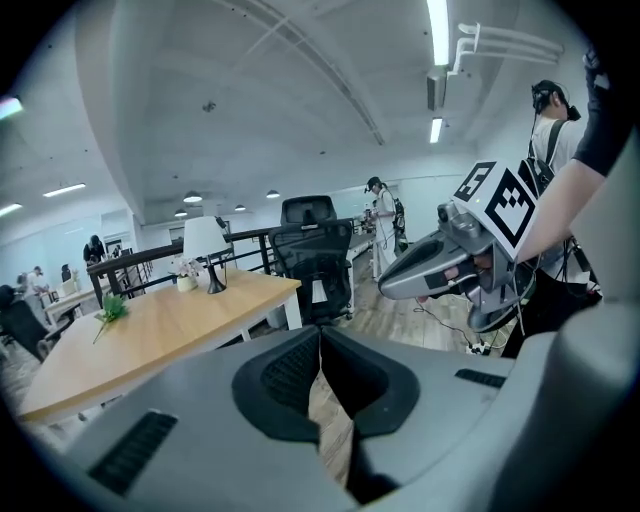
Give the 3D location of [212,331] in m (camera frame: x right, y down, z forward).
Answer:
(-0.345, 0.244, 0.396)

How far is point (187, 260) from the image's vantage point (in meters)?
0.709

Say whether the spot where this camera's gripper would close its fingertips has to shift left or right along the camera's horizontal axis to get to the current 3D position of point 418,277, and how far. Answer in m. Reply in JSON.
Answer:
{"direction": "right", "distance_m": 0.103}

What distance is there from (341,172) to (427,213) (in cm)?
340.2

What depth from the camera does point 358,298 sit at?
2.019m

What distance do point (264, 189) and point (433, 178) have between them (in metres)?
6.677

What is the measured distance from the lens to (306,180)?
5957 mm

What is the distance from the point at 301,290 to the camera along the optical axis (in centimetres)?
107.6

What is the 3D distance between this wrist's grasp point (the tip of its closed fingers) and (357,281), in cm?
257.2

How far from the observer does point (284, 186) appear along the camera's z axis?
20.725 ft

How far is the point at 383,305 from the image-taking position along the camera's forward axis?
5.821 feet

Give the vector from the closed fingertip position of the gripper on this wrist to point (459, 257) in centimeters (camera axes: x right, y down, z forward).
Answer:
(13.8, -5.1, 1.7)

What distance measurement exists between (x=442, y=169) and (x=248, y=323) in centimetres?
591.5

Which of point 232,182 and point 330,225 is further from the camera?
point 232,182

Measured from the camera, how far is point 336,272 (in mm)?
1111

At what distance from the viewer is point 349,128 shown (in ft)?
11.978

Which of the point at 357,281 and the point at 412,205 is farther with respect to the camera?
the point at 412,205

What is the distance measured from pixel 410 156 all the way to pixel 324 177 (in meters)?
3.235

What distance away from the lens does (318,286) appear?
3.422 ft

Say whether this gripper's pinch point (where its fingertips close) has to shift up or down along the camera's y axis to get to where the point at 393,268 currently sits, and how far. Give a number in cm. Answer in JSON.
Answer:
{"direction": "up", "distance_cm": 3.5}

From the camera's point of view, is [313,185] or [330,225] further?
[313,185]

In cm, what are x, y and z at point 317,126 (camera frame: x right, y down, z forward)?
(-8.1, -358.7, 346.8)

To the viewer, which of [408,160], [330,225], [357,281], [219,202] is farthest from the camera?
[219,202]

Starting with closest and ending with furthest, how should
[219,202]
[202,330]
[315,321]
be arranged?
[202,330]
[315,321]
[219,202]

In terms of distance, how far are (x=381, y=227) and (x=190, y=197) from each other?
16.222 ft

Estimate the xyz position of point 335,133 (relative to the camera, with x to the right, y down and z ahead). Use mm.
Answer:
(459, -3724, 3884)

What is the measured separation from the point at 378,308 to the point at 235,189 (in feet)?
24.586
